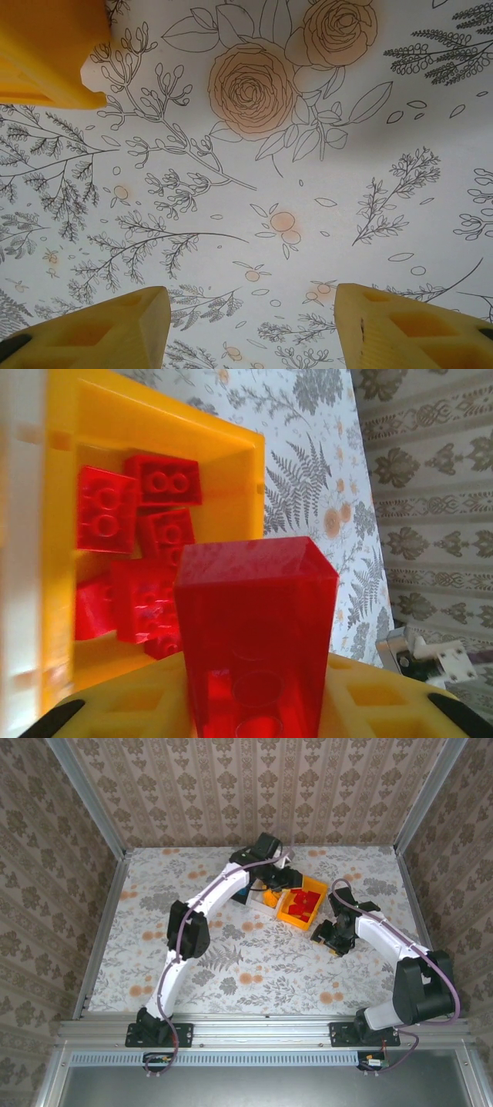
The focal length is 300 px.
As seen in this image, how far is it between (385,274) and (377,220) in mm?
31

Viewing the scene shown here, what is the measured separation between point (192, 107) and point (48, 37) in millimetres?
59

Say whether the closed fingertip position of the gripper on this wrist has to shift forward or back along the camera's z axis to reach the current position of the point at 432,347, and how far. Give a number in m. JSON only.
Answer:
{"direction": "back", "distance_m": 0.035}

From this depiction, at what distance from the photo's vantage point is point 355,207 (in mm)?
139

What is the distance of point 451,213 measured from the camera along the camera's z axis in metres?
0.128

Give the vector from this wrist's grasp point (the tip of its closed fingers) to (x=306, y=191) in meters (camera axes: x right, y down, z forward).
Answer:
(0.026, -0.032, 0.049)

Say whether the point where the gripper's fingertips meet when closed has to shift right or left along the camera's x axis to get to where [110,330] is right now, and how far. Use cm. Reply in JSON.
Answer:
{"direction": "left", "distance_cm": 3.3}

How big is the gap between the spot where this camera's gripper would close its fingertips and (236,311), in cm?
10.6

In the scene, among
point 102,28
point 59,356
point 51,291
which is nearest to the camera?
point 59,356

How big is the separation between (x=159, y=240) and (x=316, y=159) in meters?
0.106

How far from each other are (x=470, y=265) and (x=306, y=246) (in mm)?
74

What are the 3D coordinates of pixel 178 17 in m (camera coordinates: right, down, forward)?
(-0.029, -0.069, 0.124)

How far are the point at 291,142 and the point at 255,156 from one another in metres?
0.018

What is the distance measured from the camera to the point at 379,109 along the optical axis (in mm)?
119

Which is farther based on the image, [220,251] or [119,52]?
[220,251]

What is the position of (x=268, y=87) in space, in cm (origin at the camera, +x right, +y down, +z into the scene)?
(0.8, -4.1, 12.6)

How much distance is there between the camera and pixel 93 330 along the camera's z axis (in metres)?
0.072

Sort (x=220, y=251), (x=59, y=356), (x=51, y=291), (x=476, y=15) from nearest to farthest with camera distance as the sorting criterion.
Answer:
(x=59, y=356) < (x=476, y=15) < (x=220, y=251) < (x=51, y=291)

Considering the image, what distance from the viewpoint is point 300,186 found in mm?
142

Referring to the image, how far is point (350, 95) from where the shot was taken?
0.391ft

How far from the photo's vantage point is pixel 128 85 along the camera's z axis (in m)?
0.143

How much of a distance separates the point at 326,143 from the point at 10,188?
204mm

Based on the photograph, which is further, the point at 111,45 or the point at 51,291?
the point at 51,291

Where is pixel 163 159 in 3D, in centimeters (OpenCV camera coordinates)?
(-4.4, -1.3, 15.5)

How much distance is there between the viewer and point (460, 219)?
0.128 meters

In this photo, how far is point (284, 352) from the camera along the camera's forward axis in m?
0.194

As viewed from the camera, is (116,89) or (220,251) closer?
(116,89)
